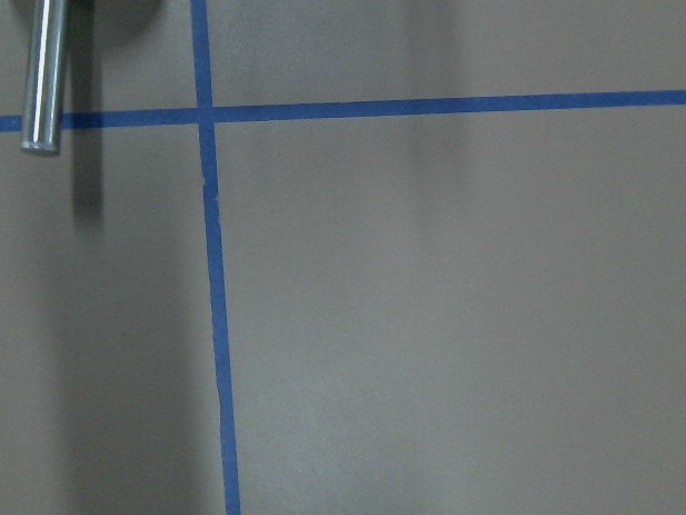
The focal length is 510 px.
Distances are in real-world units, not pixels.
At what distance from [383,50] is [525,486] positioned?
1.035ft

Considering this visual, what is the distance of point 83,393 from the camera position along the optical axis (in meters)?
0.335

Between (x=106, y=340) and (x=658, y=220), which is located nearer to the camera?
(x=106, y=340)

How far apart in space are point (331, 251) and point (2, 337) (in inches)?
8.54

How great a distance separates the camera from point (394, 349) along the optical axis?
349 millimetres

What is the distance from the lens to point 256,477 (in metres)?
0.346

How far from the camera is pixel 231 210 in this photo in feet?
1.100

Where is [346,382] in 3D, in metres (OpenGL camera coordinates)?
(0.002, -0.084, -0.347)

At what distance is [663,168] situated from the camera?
356mm

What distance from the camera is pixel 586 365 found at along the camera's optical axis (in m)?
0.360

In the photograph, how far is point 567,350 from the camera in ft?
1.175

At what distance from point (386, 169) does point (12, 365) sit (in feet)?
0.893

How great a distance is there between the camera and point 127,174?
0.329 meters

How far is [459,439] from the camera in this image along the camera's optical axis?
35.6 centimetres

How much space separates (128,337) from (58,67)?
0.542 ft

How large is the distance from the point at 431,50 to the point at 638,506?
355 millimetres

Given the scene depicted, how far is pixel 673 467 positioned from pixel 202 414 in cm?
33.8

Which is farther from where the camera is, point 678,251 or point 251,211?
point 678,251

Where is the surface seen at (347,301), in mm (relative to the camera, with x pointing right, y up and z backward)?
(3, -30, -344)

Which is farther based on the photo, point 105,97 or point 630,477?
point 630,477

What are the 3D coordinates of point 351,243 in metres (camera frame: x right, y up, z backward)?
(0.006, 0.010, -0.342)
